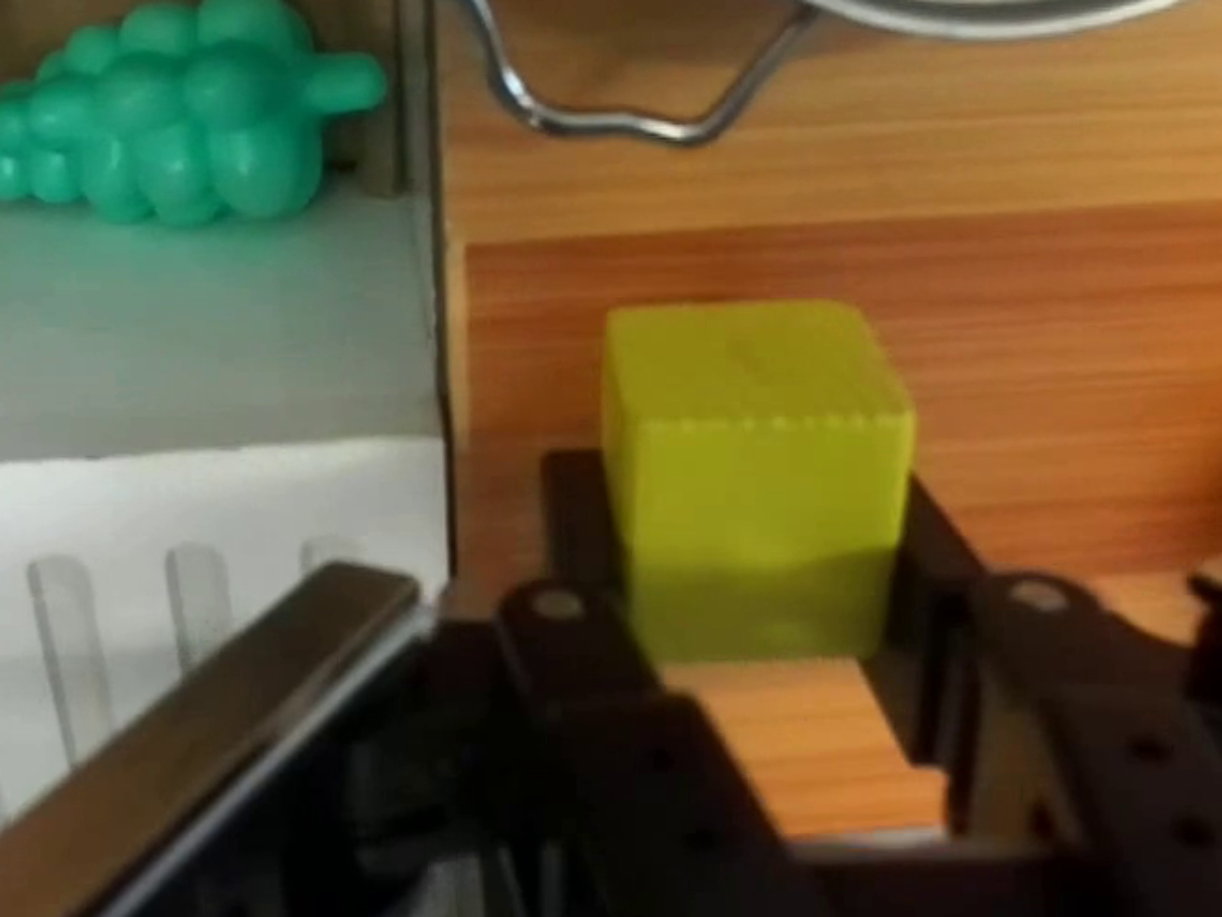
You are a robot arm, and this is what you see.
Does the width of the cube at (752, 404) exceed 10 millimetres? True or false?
True.
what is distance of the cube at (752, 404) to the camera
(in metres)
0.14 metres.
